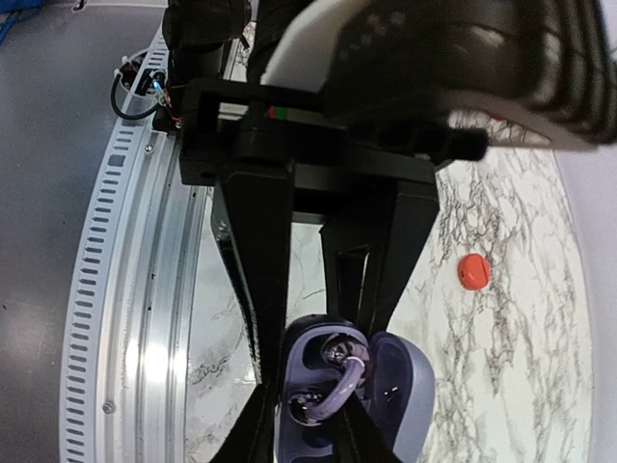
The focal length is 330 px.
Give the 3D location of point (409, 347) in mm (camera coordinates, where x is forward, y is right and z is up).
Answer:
(88, 31, -34)

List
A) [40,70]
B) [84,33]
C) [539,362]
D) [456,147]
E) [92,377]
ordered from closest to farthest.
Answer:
[456,147]
[92,377]
[40,70]
[84,33]
[539,362]

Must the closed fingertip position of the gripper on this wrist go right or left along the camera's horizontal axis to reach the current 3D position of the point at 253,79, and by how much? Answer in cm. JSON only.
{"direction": "left", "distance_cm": 2.1}

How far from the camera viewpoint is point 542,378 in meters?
0.389

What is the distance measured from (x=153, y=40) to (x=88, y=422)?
48.8cm

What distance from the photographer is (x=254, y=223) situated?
9.2 centimetres

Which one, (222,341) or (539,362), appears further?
(539,362)

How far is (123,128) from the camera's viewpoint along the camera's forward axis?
0.342 metres

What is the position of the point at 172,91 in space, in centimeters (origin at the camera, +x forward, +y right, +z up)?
(35.5, -15.3, 16.5)

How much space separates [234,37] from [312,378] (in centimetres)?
32.5

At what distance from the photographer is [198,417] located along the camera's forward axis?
0.871ft

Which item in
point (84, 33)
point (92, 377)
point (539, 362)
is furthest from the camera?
point (539, 362)

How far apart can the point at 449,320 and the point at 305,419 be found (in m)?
0.339

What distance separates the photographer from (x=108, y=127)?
0.337 meters

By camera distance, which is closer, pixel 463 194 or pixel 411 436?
pixel 411 436

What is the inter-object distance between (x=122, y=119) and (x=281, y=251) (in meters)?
0.354

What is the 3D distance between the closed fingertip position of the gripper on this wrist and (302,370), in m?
0.009

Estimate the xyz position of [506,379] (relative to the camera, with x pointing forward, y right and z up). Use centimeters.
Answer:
(37.0, 28.7, -20.9)

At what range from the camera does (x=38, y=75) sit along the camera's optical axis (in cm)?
33.0

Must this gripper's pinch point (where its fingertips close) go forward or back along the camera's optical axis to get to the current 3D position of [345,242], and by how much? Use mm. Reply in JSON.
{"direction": "forward", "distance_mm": 39}

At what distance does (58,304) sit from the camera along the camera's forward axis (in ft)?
0.860

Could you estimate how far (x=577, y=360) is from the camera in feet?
1.399

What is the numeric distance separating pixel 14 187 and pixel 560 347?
81.9cm

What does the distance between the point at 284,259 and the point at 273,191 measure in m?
0.020

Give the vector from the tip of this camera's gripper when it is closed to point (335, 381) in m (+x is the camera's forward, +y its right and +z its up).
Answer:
(0.003, 0.010, 0.004)

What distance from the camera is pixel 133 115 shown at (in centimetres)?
33.7

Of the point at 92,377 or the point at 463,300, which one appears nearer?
the point at 92,377
